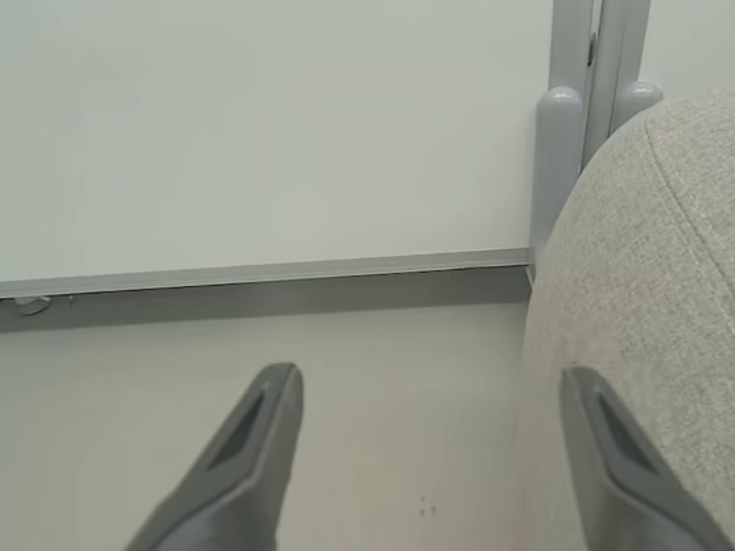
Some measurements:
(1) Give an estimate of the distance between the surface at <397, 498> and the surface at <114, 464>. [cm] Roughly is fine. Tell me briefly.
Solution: About 26 centimetres apart.
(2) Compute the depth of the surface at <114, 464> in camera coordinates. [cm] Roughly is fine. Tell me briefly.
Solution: 57 centimetres, roughly.
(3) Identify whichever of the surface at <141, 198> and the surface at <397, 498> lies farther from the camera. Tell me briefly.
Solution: The surface at <141, 198>, by depth.
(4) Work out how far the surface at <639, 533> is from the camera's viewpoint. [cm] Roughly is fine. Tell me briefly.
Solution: Close to 7 centimetres.
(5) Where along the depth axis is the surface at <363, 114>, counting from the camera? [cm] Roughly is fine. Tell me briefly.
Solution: Approximately 58 centimetres.
